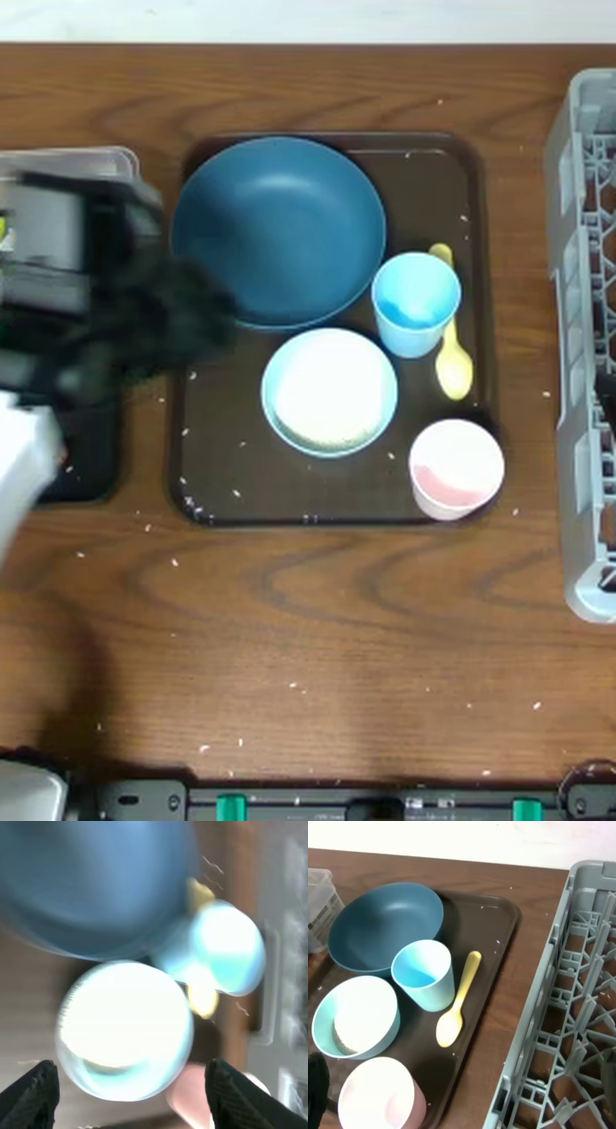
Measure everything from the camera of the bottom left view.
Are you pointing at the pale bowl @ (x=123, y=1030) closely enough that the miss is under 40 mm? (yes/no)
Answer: No
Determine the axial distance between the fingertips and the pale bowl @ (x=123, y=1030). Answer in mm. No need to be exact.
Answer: 158
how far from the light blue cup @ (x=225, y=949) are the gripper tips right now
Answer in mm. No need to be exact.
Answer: 209
